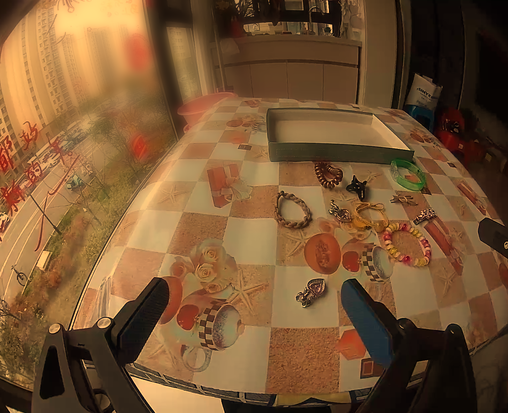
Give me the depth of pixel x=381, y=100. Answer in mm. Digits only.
1245
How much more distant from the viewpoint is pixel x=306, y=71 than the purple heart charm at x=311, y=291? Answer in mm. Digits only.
1149
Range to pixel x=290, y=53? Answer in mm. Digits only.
1242
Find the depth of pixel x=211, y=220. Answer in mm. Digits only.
258
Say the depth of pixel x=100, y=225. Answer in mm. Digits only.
796
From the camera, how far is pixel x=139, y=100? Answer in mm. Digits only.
902
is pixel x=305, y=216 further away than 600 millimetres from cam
no
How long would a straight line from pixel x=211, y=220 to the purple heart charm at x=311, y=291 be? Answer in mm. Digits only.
149
